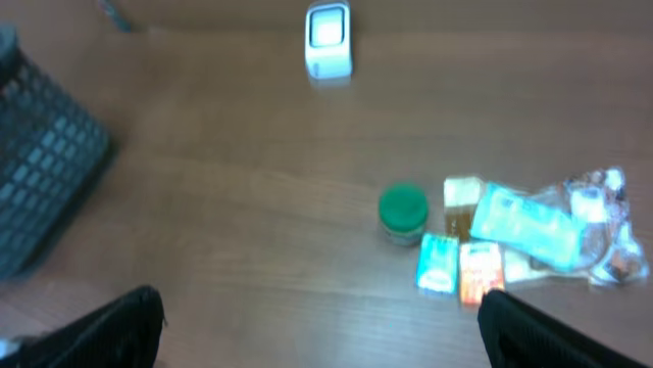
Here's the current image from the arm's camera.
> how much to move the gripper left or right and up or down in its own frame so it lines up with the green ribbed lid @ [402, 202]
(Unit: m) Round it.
right by 0.10 m; down by 0.14 m
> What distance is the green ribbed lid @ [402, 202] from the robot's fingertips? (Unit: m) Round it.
0.36 m
